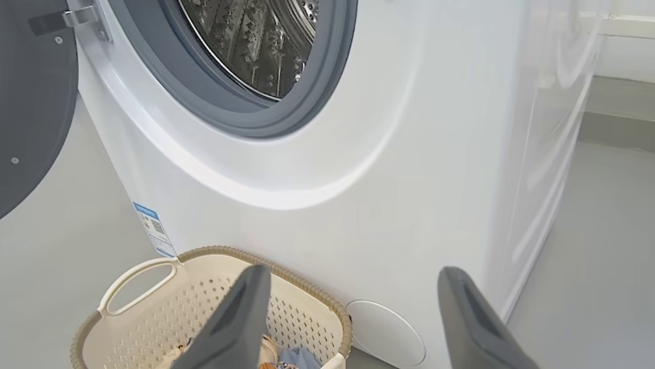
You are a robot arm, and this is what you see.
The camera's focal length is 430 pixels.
### How far off is the surface at 626,264 from whoever took this picture (centimeters)?
65.5

### Depth to the surface at 279,309, please. Answer in centimeters.
55.7

### Checking: how far is the surface at 497,265 from my camera right now (centimeters)?
38.3

